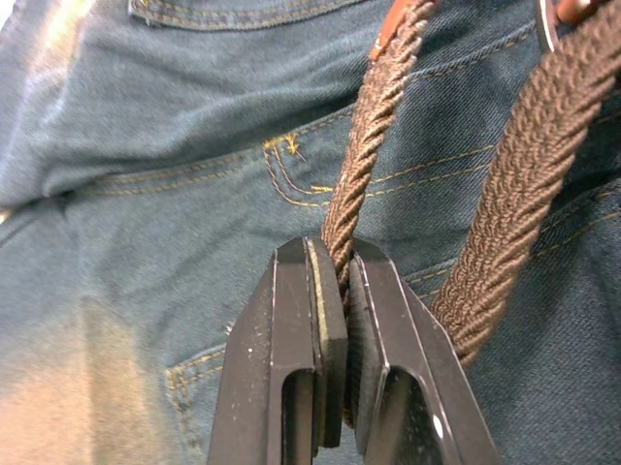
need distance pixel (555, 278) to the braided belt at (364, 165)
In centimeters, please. It's about 7.9 cm.
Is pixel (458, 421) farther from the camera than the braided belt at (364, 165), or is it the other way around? The braided belt at (364, 165), it's more distant.
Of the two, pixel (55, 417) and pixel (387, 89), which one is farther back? Pixel (55, 417) is more distant.
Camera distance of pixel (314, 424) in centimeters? It's about 6.1 cm away.
